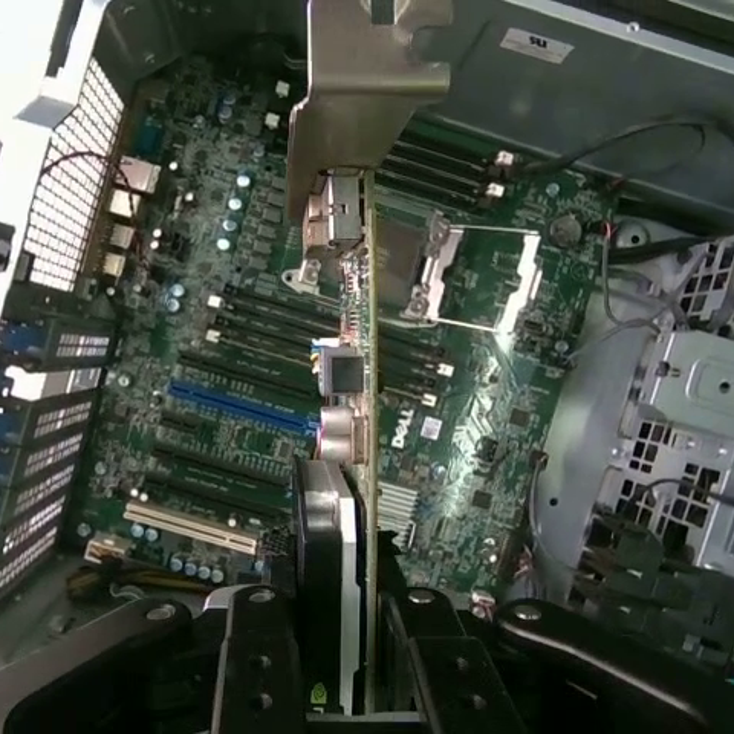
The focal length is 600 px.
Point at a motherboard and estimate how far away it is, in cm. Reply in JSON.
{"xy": [485, 266], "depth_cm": 38.6}
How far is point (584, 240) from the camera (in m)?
0.388
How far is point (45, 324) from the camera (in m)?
0.274
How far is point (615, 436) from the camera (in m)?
0.409
